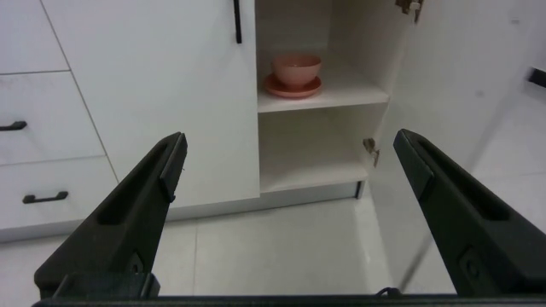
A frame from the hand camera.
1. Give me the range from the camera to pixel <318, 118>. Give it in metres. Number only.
1.18
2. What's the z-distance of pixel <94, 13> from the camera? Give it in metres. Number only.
0.55
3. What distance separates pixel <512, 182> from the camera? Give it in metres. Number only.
0.55
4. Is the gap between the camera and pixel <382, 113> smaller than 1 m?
Yes
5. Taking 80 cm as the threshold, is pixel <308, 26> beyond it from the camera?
Yes
